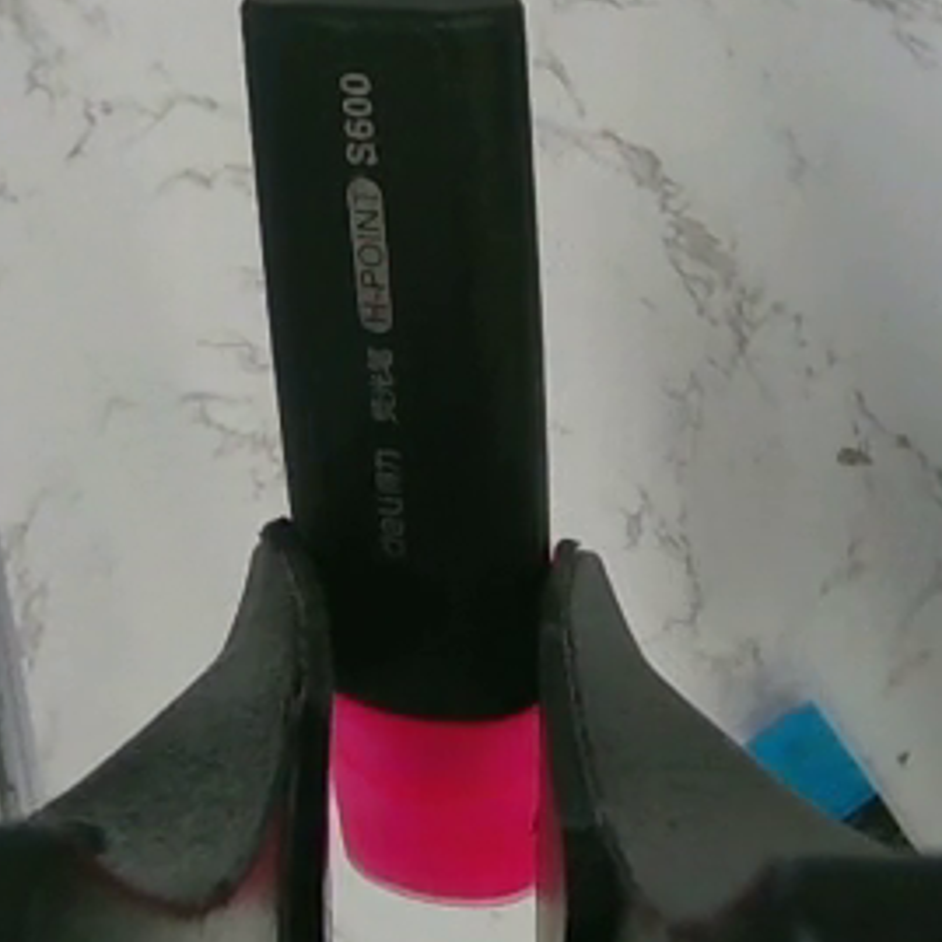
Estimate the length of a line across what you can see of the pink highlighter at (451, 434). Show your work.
Physical size: about 2.4 cm
Endpoints: (285, 446), (544, 428)
Apparent size = sqrt((544 - 285)^2 + (446 - 428)^2) = 260 px
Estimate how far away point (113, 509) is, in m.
0.478
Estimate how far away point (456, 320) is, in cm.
11.8
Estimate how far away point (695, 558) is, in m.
0.438
